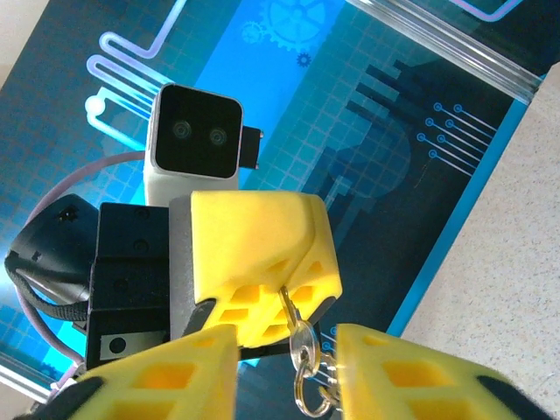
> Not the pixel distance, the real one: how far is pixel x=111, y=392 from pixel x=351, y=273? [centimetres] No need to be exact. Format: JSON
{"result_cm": 70}
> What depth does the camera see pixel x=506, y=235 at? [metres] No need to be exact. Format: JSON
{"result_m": 0.51}
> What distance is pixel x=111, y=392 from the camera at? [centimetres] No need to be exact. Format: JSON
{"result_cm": 6}
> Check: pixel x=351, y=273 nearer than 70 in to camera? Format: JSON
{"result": true}
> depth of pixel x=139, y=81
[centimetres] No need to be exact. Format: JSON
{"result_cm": 71}
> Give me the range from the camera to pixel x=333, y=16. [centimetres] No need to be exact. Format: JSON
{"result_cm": 72}
